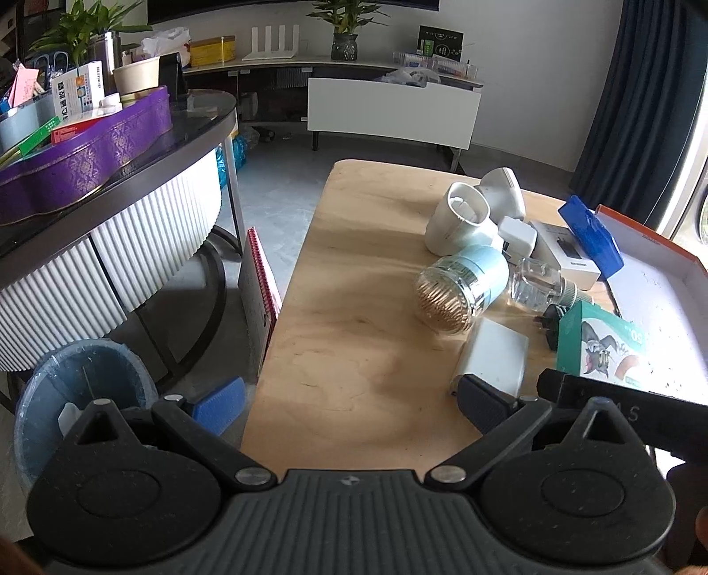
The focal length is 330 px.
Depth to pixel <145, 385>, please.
Its depth is about 28.0 centimeters.

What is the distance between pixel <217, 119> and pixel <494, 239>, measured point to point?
Looks like 37.1 centimeters.

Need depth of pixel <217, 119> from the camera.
It's 36.3 centimeters away.

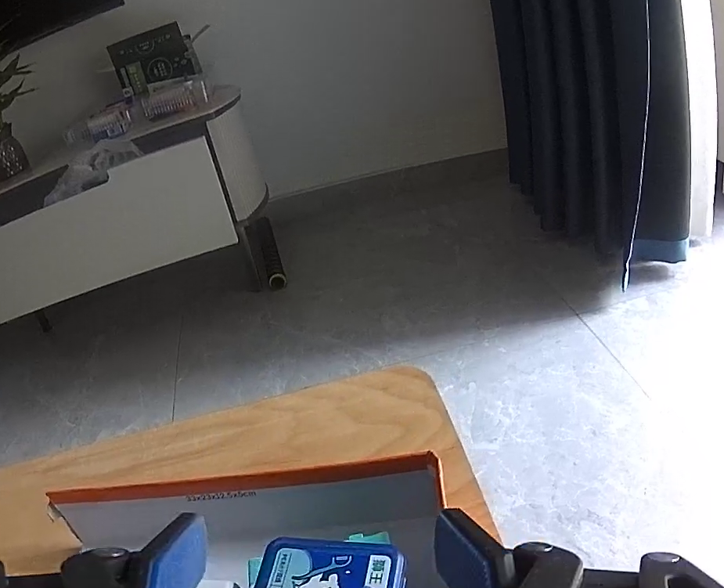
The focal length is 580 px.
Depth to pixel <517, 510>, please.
Its depth is about 68.1 centimeters.

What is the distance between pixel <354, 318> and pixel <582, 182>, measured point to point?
Looks like 53.0 centimeters.

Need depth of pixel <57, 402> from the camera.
It's 104.9 centimeters away.

